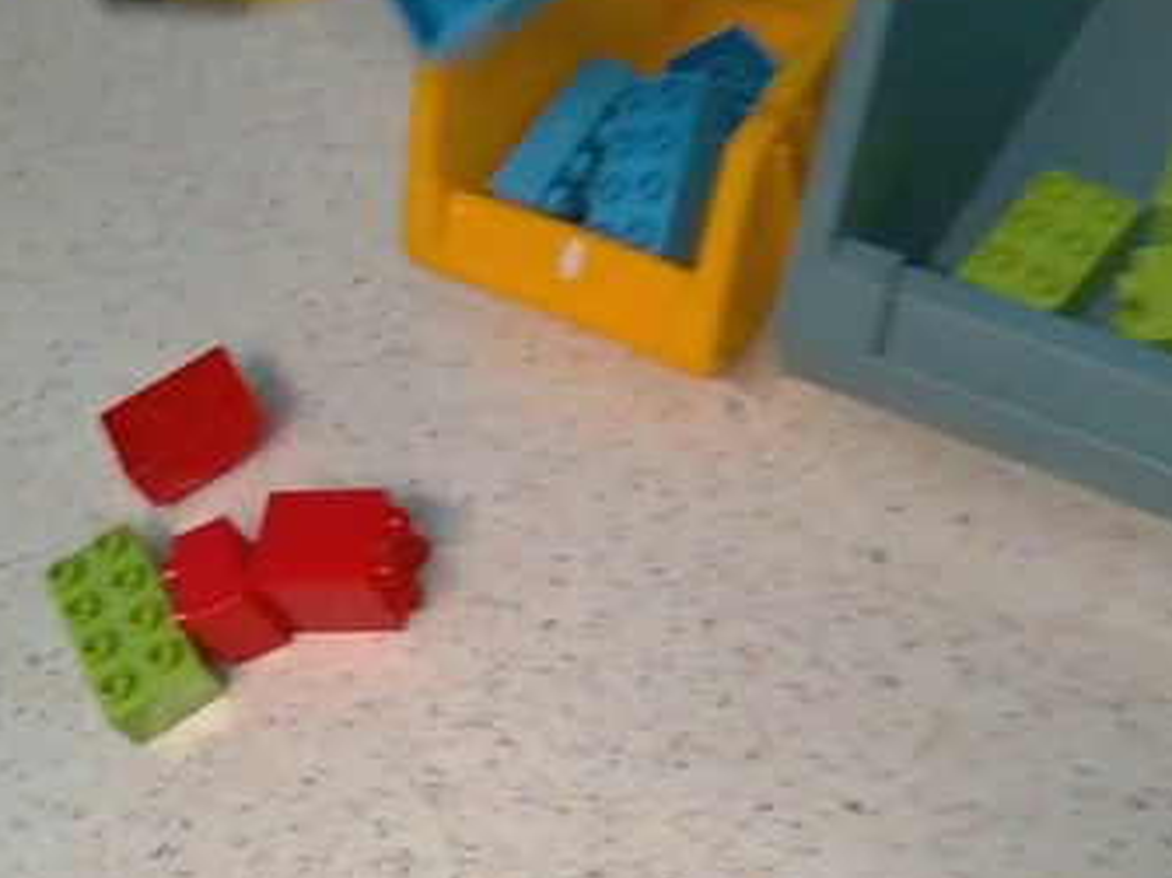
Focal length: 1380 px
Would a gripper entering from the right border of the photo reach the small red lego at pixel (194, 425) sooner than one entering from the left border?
no
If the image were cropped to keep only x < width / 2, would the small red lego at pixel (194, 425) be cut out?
no
